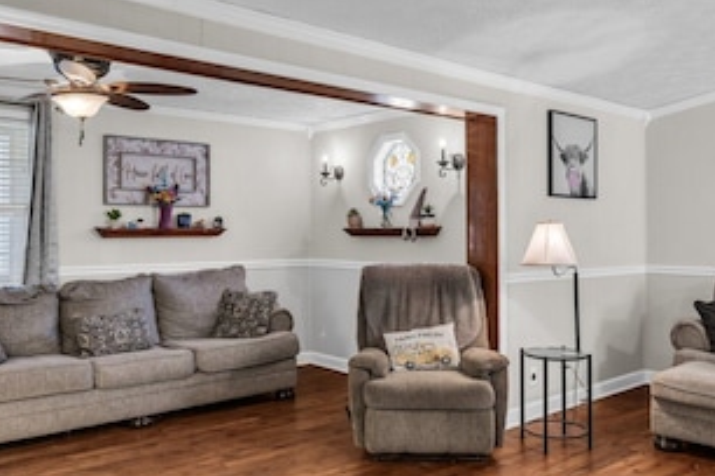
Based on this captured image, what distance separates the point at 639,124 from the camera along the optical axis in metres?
5.70

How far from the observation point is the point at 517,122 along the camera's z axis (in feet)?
15.4

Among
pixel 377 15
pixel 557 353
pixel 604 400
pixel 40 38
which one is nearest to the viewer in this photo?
pixel 40 38

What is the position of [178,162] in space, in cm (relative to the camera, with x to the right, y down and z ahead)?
(-151, -65, 614)

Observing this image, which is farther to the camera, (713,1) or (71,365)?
(71,365)

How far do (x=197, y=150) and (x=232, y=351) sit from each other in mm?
1962

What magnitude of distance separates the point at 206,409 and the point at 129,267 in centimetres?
144

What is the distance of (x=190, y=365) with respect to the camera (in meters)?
5.00

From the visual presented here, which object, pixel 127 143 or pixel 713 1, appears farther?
pixel 127 143

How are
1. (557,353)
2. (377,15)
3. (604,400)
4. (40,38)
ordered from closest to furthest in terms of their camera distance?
(40,38)
(377,15)
(557,353)
(604,400)

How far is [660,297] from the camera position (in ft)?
18.6

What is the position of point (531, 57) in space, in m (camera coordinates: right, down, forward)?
(1.04, -1.08, 4.24)

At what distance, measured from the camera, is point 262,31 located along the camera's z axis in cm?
349

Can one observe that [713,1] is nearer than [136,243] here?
Yes

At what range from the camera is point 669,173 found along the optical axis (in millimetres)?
5607

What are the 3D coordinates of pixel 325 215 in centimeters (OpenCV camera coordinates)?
(-29, -21, 682)

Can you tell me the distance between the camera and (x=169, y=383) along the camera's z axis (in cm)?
493

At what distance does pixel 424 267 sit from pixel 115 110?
9.30ft

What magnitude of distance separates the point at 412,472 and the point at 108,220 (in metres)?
3.35

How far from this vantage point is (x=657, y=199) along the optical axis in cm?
569

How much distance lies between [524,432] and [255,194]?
3360 mm

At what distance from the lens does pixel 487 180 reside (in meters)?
4.60

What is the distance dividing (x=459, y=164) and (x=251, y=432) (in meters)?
2.49
